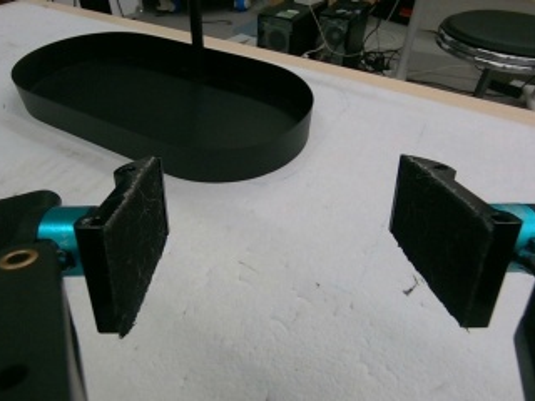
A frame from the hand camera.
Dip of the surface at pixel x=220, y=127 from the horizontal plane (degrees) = 2 deg
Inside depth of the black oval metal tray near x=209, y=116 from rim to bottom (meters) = 0.028 m
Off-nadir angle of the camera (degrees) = 47 deg
